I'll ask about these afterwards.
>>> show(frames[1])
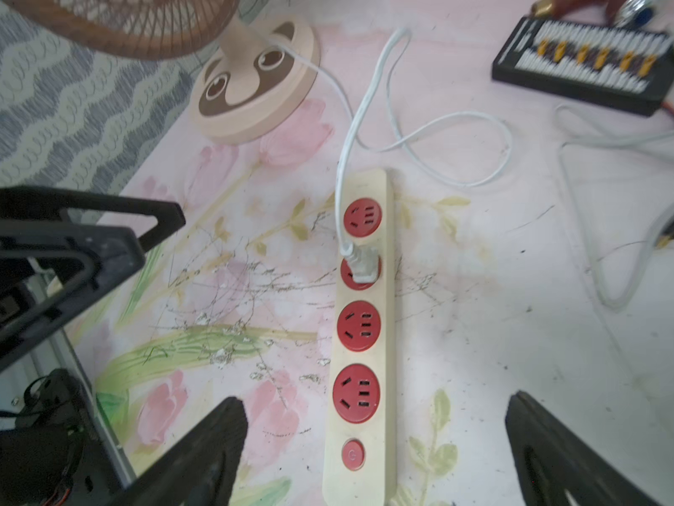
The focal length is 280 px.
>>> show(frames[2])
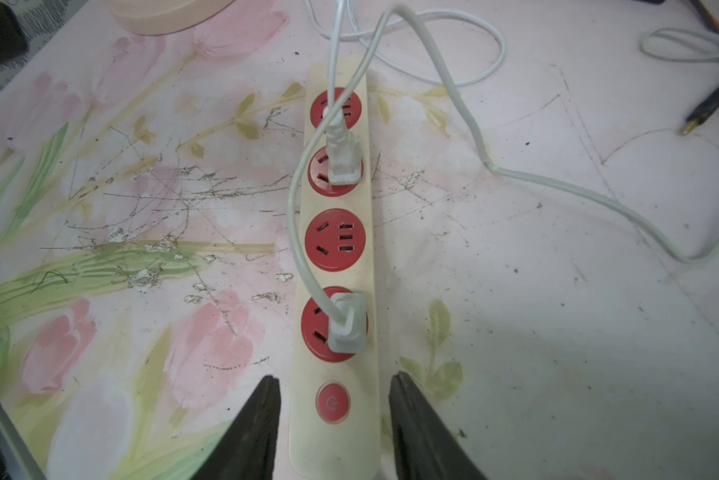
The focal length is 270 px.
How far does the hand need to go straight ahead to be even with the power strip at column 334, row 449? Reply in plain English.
I'd say 0.011 m.
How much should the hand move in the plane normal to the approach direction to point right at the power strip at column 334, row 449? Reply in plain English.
It needs 0.001 m to the right and 0.058 m down.
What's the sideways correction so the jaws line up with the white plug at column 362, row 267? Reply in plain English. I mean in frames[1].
Something like 0.009 m to the left.
